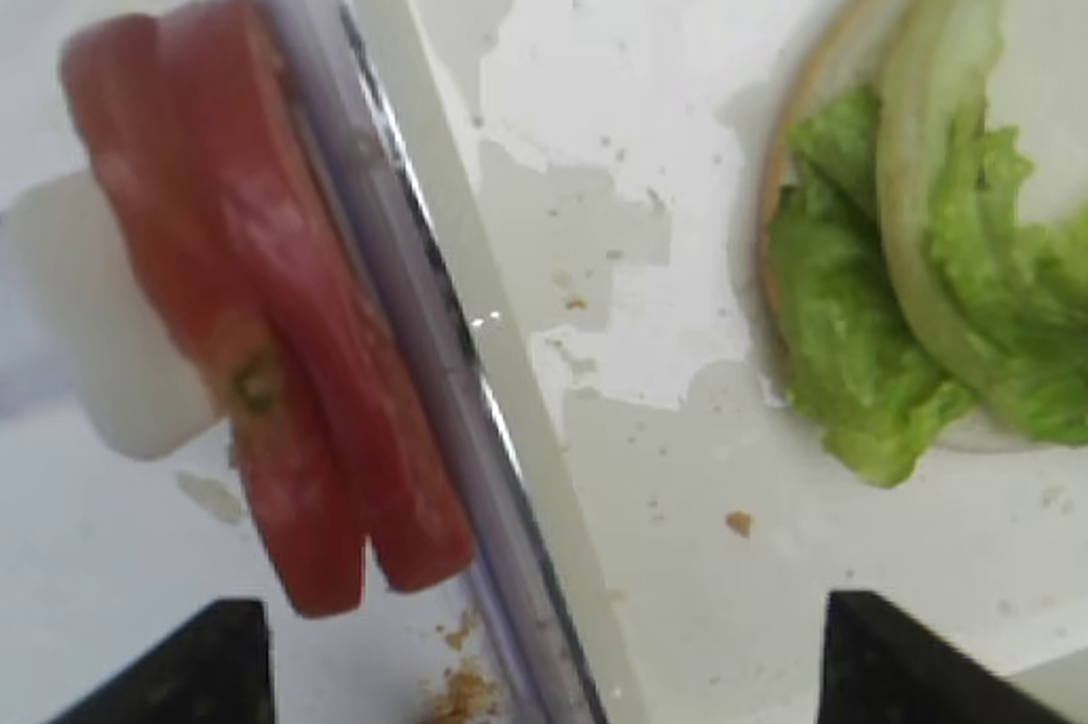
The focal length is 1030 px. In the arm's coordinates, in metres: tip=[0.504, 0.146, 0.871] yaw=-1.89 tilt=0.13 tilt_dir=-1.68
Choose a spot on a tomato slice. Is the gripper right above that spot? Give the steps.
Tomato slice: pixel (222, 58)
Where the gripper would land: (486, 420)
Error right in the picture ≈ -0.036 m
Error up in the picture ≈ 0.067 m
Picture right, in the arm's axes = (cos(yaw), sin(yaw)) = (cos(-1.89), sin(-1.89)) = (-0.314, -0.949)
Picture up, in the arm's axes = (-sin(yaw), cos(yaw)) = (0.949, -0.314)
Move = error right × picture right + error up × picture up = -0.036 × (-0.314, -0.949) + 0.067 × (0.949, -0.314) = (0.075, 0.013) m
Target = tip + move = (0.504, 0.146) + (0.075, 0.013) = (0.579, 0.159) m
Length of the move = √(0.075² + 0.013²) = 0.076 m
Lined up (within 0.02 m)? 0.076 ≥ 0.02, so no
